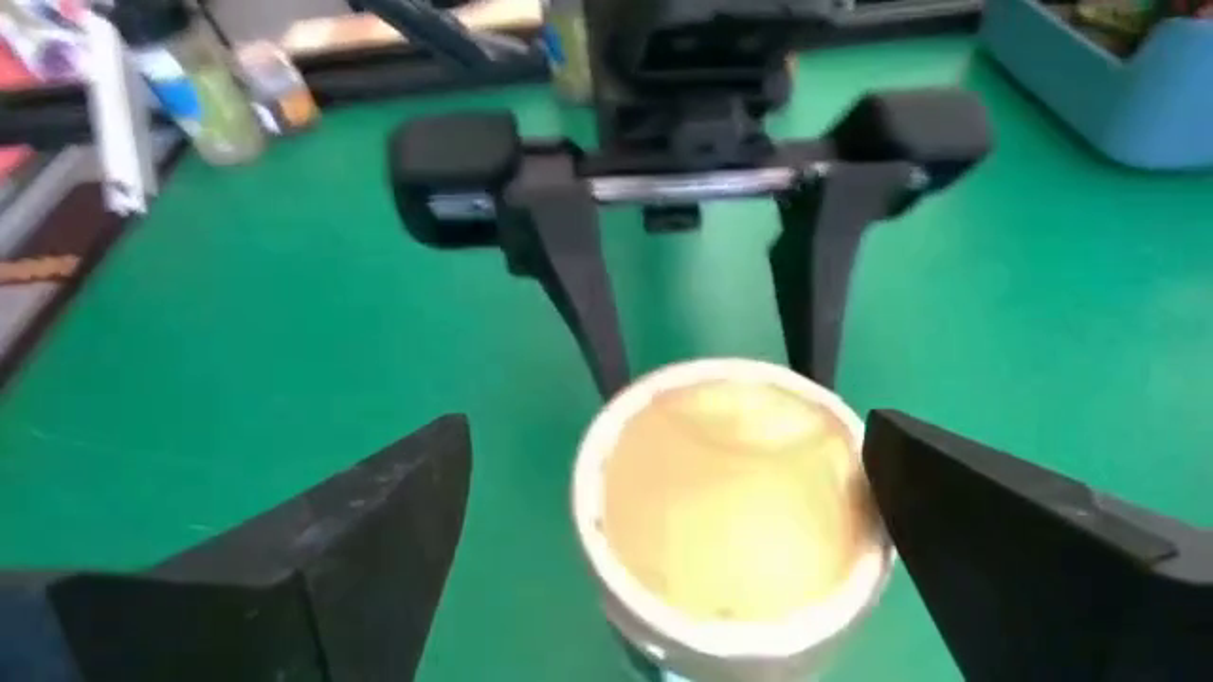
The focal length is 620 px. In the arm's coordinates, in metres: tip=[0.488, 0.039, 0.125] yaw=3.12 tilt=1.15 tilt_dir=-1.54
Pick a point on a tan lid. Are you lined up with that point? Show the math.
Tan lid: pixel (730, 489)
Going straight down, the gripper lands at: (668, 513)
Error right in the image ≈ 0.013 m
Error up in the image ≈ 0.004 m
Image right, in the arm's axes = (cos(yaw), sin(yaw)) = (cos(3.12), sin(3.12)) = (-1.000, 0.022)
Image up, in the arm's axes = (-sin(yaw), cos(yaw)) = (-0.022, -1.000)
Move = error right × image right + error up × image up = 0.013 × (-1.000, 0.022) + 0.004 × (-0.022, -1.000) = (-0.013, -0.004) m
New position = tip + move = (0.488, 0.039) + (-0.013, -0.004) = (0.475, 0.035) m
Distance to move = √((-0.013)² + (-0.004)²) = 0.014 m
Lined up (within 0.02 m)? 0.014 < 0.02, so yes
